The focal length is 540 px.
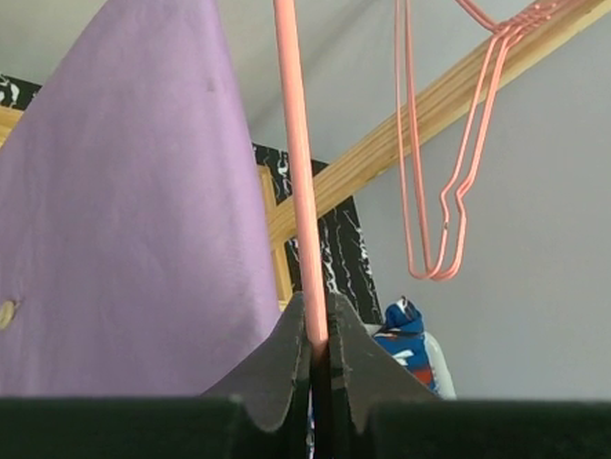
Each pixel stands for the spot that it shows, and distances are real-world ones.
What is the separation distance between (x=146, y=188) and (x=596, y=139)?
684mm

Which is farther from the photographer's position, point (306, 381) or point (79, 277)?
point (79, 277)

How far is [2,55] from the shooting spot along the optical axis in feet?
2.201

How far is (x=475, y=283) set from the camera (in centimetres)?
82.8

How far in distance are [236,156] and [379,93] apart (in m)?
0.699

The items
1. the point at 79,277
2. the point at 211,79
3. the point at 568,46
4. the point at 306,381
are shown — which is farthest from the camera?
the point at 568,46

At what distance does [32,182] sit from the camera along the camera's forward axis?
28.6 centimetres

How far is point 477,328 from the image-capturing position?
32.04 inches

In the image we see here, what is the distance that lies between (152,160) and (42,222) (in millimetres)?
97

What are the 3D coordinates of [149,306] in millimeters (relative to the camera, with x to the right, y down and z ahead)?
(-57, 29, 202)

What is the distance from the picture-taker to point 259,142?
0.925m

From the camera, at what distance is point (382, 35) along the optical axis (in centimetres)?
73.8

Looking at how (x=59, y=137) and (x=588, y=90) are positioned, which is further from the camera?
(x=588, y=90)

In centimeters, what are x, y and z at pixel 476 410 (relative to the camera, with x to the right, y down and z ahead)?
(1.1, 1.1, 3.3)

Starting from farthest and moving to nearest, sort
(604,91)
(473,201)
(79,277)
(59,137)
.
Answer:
(473,201) > (604,91) > (59,137) > (79,277)

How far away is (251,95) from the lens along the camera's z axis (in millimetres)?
812

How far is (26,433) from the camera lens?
33 millimetres

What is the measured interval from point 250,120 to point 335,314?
772mm

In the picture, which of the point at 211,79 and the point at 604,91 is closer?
the point at 211,79

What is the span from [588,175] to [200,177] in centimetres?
67.0

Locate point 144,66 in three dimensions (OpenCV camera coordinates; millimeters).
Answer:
(-67, -67, 227)

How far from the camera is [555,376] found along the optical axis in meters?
0.713
